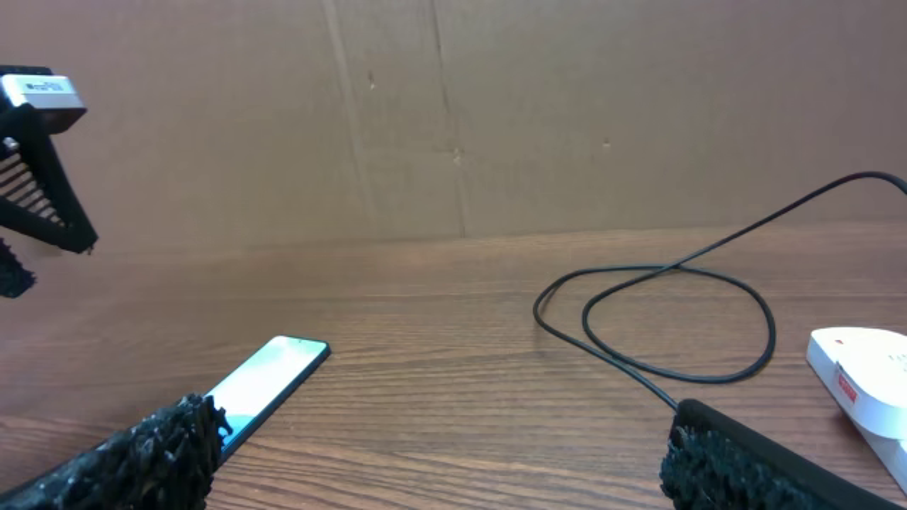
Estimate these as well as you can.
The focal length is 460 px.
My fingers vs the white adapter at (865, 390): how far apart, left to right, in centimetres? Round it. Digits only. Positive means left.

-23

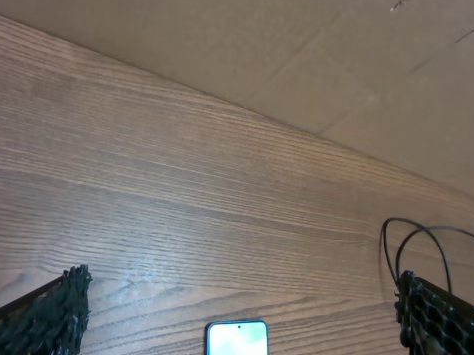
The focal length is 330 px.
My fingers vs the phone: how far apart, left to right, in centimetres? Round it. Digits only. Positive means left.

1

